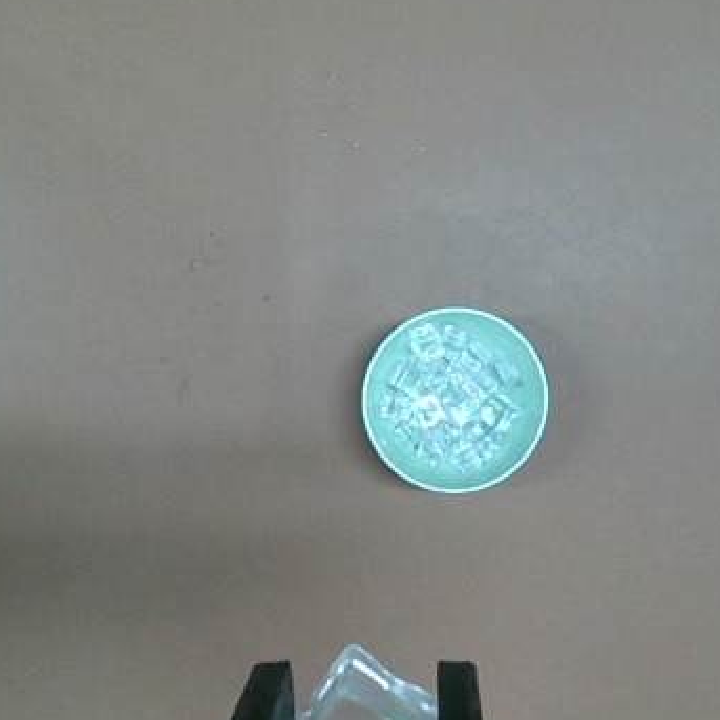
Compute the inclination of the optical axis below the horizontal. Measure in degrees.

87

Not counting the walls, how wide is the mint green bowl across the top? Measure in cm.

13

